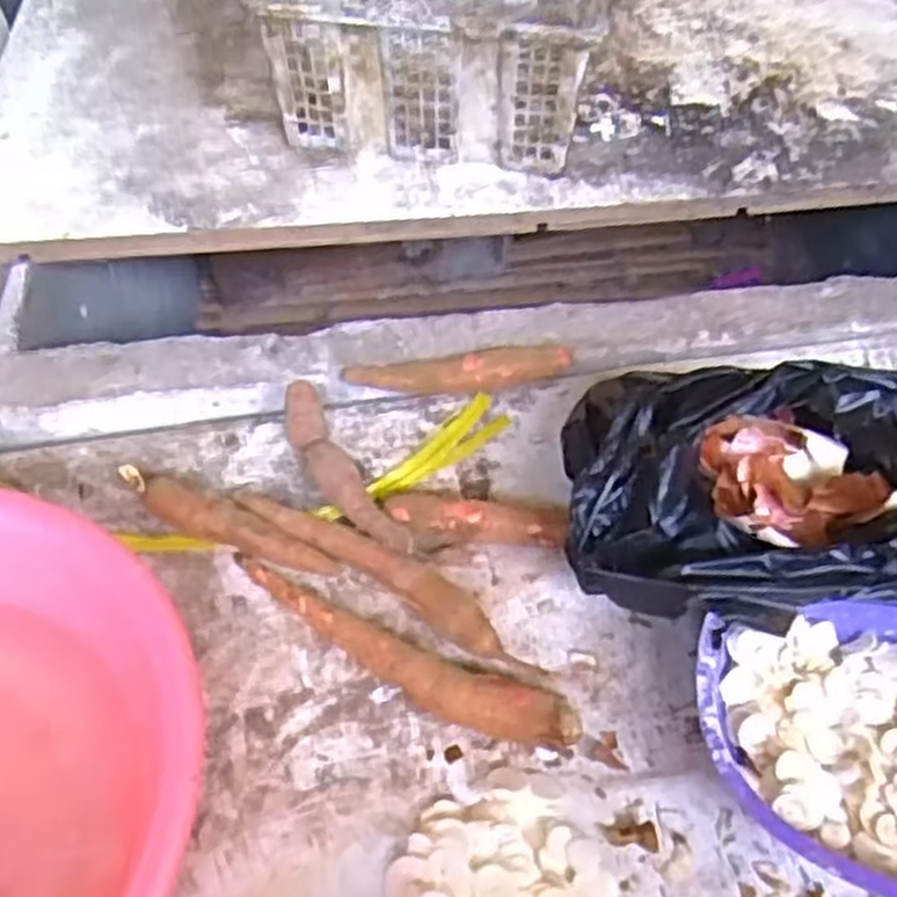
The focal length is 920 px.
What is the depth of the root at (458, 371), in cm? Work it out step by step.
Opposite edges: (347, 382), (573, 354)
Actual size ≈ 19.9 cm
Size in pixels = √((573 - 347)² + (382 - 354)²) = 228 px
Distance from the camera = focal length × actual size / size in pixels = 920 × 19.9 / 228 = 80.3 cm
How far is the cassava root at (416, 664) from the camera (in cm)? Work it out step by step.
Opposite edges: (247, 575), (580, 723)
Actual size ≈ 24.8 cm
Size in pixels = √((580 - 247)² + (723 - 575)²) = 364 px
Distance from the camera = focal length × actual size / size in pixels = 920 × 24.8 / 364 = 62.7 cm
